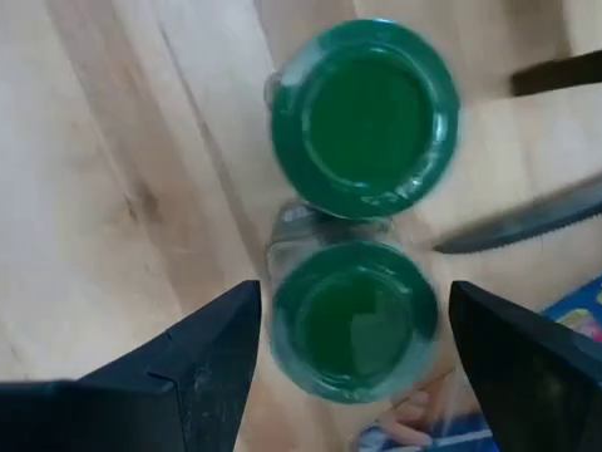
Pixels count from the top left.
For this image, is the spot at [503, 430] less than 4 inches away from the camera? Yes.
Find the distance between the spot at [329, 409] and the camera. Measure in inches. The depth is 9.1 inches.
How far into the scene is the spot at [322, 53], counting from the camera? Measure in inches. I'd say 3.6 inches.
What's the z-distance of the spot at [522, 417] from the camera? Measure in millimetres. It's about 73 millimetres away.
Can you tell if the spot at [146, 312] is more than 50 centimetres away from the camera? No.
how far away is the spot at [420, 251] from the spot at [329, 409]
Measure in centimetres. Roughly 10.5 centimetres in a straight line.
